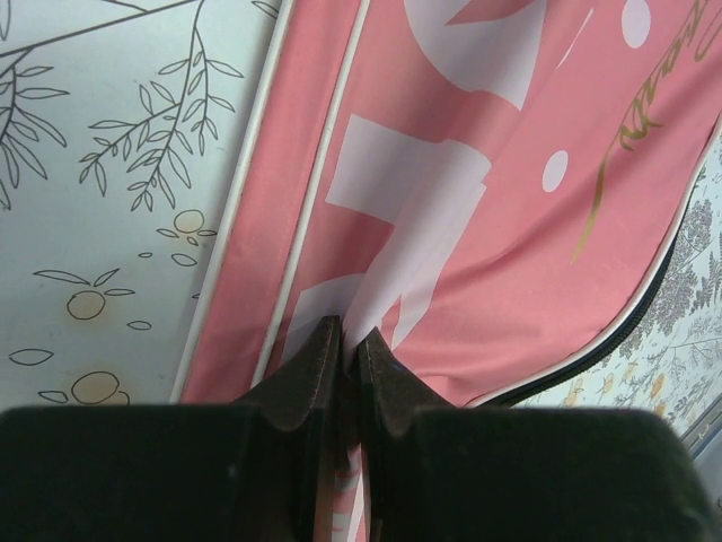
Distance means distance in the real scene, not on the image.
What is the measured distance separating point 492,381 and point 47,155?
0.198 meters

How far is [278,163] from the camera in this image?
130 mm

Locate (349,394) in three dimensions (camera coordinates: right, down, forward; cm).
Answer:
(-0.1, 3.4, 12.7)

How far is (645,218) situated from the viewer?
247 mm

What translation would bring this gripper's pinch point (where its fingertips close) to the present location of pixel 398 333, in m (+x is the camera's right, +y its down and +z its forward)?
(0.019, 0.005, 0.023)

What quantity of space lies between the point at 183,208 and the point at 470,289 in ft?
0.391

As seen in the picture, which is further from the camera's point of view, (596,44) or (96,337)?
(596,44)

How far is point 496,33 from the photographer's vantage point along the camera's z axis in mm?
150

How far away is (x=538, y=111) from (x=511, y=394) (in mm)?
134

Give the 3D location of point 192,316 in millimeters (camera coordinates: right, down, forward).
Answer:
(-47, 12, 130)

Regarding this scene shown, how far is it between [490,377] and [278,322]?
0.394ft

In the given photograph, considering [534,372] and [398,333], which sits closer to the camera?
[398,333]

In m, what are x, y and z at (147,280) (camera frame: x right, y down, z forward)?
(-0.056, 0.001, 0.121)

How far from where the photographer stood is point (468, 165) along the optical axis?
0.159 metres

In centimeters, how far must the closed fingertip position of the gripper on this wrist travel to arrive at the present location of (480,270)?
7.0

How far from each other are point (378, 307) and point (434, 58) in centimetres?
8.5

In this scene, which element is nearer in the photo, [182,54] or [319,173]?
[182,54]

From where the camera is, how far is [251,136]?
0.125m

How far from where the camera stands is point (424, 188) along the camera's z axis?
0.159 metres

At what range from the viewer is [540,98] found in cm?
17.8

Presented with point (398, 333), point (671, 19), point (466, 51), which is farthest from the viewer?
point (671, 19)

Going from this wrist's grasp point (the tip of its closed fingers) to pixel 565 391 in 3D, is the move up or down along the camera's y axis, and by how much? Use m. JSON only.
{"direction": "down", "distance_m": 0.054}

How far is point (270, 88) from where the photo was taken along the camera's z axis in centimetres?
12.4

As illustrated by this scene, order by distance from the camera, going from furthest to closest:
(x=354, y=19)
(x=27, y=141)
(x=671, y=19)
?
(x=671, y=19), (x=354, y=19), (x=27, y=141)

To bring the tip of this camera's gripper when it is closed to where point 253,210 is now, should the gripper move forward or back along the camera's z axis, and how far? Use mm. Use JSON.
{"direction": "back", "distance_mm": 19}

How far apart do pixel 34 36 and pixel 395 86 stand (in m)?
0.097

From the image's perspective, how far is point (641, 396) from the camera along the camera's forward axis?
13.69 inches
